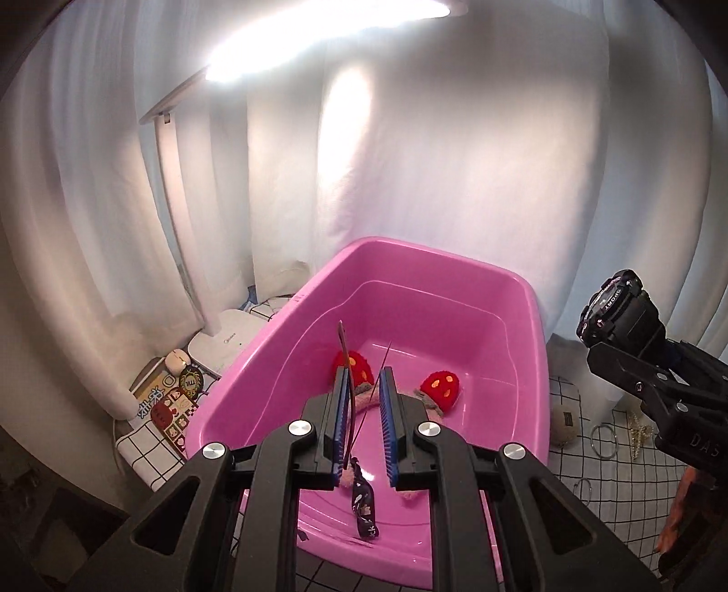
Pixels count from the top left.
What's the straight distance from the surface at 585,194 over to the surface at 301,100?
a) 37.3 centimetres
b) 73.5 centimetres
a) 37.3 centimetres
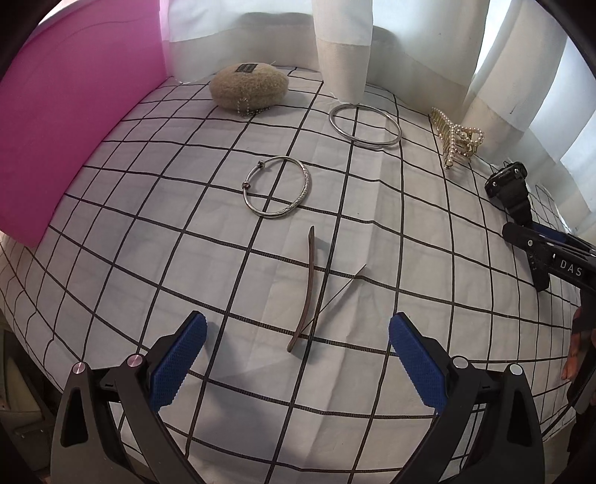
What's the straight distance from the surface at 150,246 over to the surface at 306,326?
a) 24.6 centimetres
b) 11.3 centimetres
b) 11.3 centimetres
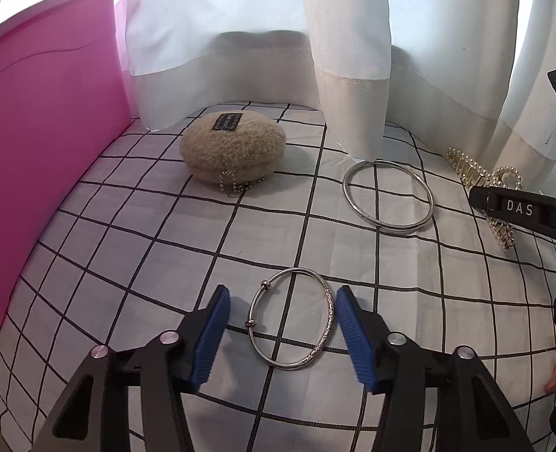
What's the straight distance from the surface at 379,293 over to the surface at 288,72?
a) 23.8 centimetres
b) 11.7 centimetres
a) 23.8 centimetres
